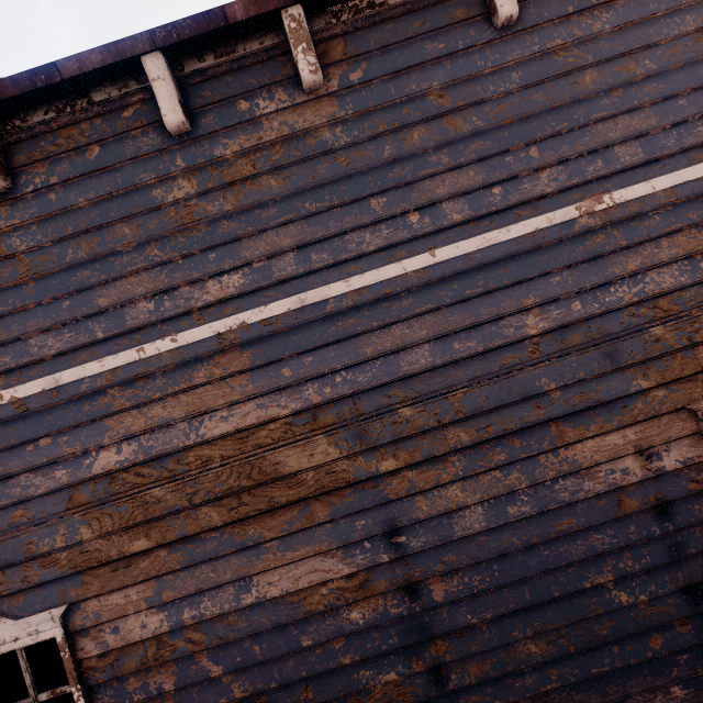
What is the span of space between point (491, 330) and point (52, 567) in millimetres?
3849

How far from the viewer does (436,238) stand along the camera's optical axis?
272 centimetres

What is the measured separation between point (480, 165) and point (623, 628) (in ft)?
12.1

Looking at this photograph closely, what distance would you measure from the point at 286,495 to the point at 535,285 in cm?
251

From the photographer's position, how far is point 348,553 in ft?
8.83

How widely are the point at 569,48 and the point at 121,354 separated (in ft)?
13.8

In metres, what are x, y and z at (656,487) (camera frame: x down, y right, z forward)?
(1.03, 2.31, 2.67)

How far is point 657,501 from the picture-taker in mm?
2656

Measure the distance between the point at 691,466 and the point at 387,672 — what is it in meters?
2.79

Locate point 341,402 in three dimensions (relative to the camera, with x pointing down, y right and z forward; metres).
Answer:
(0.39, -0.08, 2.72)

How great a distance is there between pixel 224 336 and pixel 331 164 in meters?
1.58

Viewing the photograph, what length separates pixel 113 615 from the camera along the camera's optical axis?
269 cm

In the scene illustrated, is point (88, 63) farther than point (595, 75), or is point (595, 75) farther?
point (595, 75)

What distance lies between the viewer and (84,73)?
2.55 metres

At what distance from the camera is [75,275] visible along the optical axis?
2752 mm

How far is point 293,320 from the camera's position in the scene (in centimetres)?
271

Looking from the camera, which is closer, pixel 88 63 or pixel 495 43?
pixel 88 63

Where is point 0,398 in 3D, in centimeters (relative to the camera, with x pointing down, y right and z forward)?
(36, -272, 273)

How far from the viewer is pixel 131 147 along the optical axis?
276 cm

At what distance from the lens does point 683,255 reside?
2684mm
